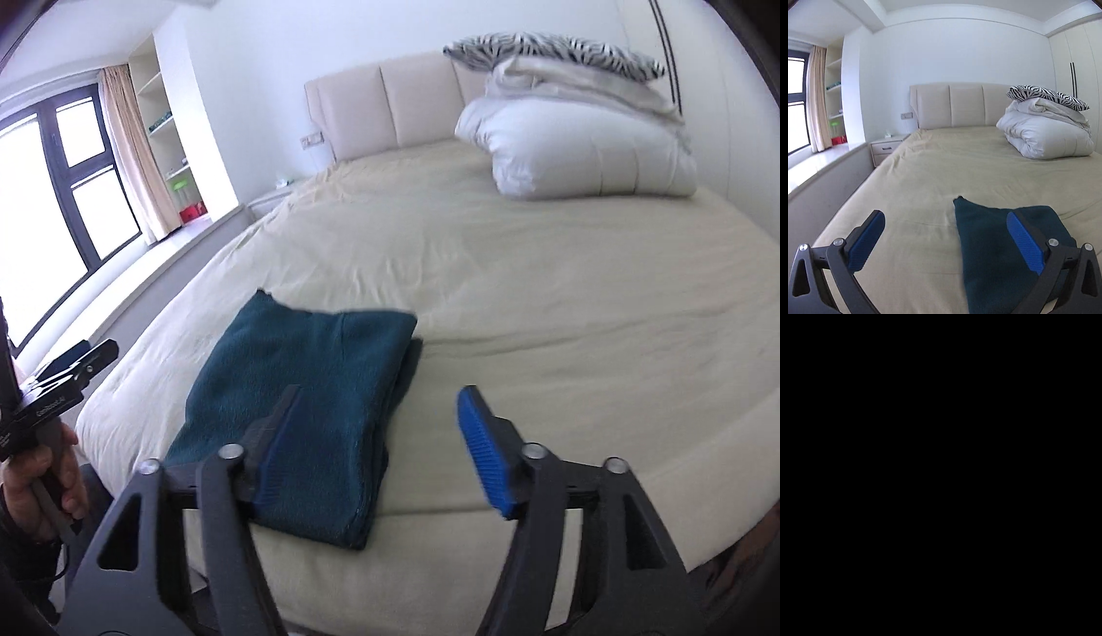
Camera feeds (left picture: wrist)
Looking through the camera, pixel 461,307 is about 35.7 cm away.
Comparing how far pixel 210,255 and the flat rectangle at 312,392 are from the camera, the farther is pixel 210,255.
The range from the camera to pixel 332,348 is 30.8 cm.
Measured from the camera, pixel 192,235 is 157.2 cm away.
The picture puts pixel 326,279 at a depth of 49.6 cm.
